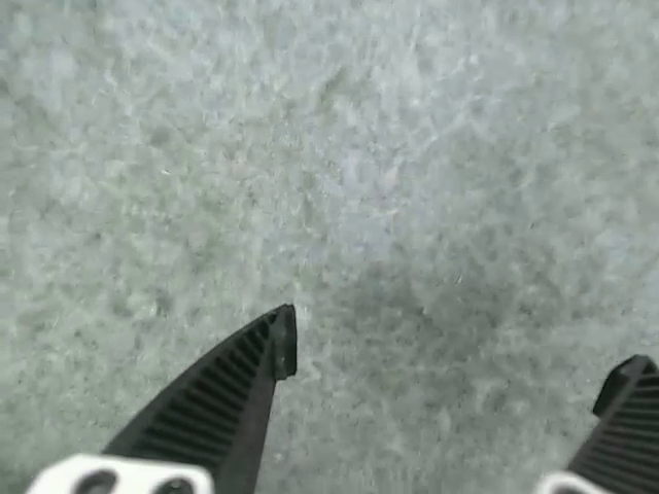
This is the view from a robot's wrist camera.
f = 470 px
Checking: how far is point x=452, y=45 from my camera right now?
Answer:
200 mm
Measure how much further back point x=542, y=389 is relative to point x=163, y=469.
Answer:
139 mm
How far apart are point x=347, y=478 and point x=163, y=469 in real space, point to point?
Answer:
146 mm
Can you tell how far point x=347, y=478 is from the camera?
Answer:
199 mm
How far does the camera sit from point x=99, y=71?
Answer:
179 mm
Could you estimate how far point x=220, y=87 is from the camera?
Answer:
187 mm
